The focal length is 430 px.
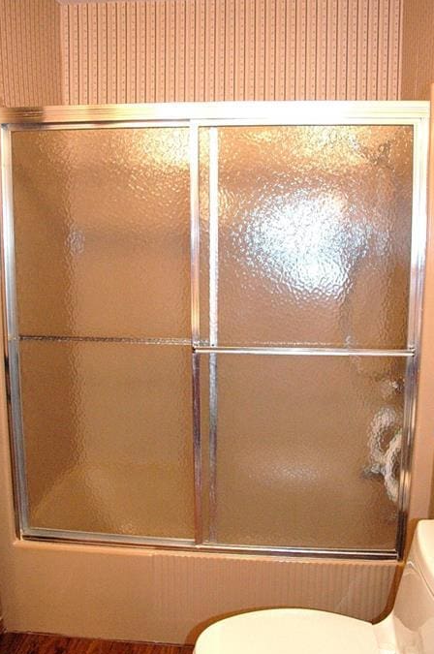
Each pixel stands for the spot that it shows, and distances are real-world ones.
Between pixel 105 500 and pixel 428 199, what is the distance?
5.09ft

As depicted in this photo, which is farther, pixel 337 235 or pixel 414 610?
pixel 337 235

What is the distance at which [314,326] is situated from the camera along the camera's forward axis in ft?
4.85

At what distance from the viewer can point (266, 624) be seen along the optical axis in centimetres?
110

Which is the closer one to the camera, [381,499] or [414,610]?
[414,610]

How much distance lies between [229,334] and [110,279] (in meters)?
0.46

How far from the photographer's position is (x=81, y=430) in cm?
163

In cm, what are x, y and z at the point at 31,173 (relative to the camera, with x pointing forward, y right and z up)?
(152, -64, 53)

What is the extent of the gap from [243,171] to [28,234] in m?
0.78

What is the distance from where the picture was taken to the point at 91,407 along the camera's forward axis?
1.62 meters

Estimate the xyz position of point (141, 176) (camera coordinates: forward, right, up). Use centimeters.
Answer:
(147, -25, 51)

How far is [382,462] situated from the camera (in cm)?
153

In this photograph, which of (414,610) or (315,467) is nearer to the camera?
(414,610)

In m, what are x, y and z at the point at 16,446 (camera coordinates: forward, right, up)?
(1.60, -0.73, -0.43)

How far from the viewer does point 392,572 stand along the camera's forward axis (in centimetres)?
152

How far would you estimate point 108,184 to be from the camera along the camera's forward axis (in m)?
1.49

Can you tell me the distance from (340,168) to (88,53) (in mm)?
1418

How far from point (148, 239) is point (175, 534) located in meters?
1.08

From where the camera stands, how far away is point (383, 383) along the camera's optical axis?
1490mm

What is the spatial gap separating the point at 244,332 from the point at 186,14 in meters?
1.51

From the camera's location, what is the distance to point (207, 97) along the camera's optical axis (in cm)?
202
